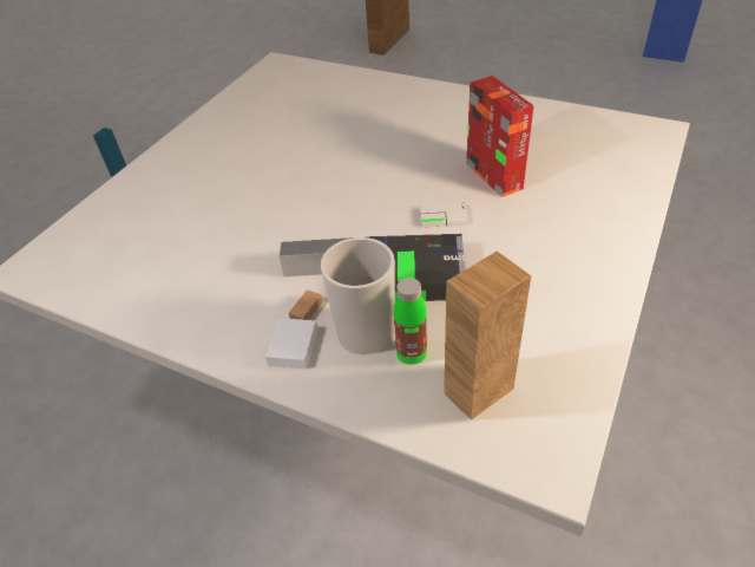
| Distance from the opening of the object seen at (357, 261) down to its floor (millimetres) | 135 |
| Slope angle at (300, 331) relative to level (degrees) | 0 |
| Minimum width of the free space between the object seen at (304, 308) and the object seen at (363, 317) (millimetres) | 46 |
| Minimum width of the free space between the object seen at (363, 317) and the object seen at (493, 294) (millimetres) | 106 |
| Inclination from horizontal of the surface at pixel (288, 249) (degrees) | 2 |
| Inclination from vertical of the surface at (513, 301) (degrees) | 0 |
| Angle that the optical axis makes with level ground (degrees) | 45 |
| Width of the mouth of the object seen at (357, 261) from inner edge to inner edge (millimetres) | 88 |
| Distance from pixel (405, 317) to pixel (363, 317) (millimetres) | 57 |
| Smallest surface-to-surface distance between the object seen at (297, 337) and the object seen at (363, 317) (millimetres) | 29 |
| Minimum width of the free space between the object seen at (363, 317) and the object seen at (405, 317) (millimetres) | 9 |
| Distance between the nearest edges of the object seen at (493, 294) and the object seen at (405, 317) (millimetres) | 60 |
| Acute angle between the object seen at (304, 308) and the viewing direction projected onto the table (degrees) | 30 |
